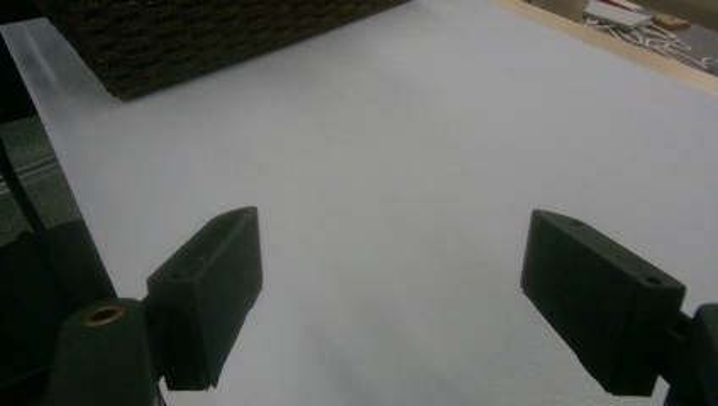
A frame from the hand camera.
| farther item, the spot at pixel (x=461, y=308) vs the spot at pixel (x=630, y=22) | The spot at pixel (x=630, y=22) |
| the spot at pixel (x=351, y=286) camera distance | 209 millimeters |
| closest to lens, the spot at pixel (x=342, y=367) or the spot at pixel (x=202, y=252) | The spot at pixel (x=202, y=252) |
| the spot at pixel (x=549, y=227) distance from viewpoint | 90 millimeters |
| the spot at pixel (x=302, y=132) distance from lens | 295 millimeters |
